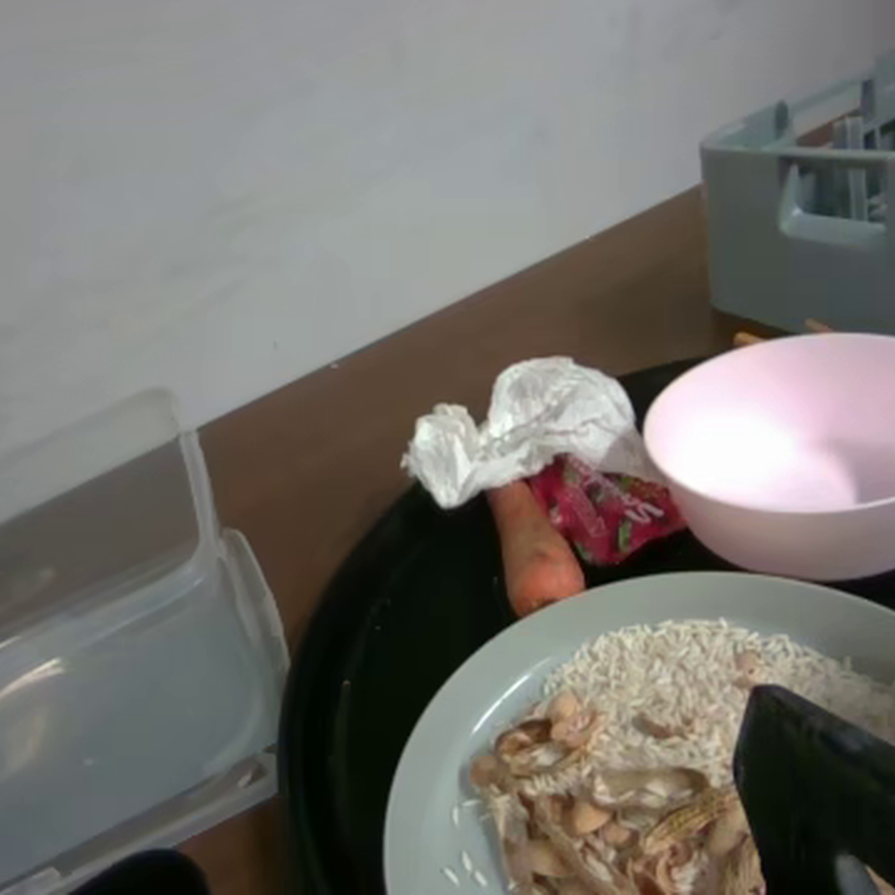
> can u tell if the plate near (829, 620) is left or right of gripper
right
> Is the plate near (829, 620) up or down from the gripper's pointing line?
down
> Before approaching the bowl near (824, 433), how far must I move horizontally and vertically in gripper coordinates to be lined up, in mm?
right by 208; down by 77
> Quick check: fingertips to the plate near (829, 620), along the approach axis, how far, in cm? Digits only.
15.1
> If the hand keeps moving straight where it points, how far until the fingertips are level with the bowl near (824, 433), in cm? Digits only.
25.0
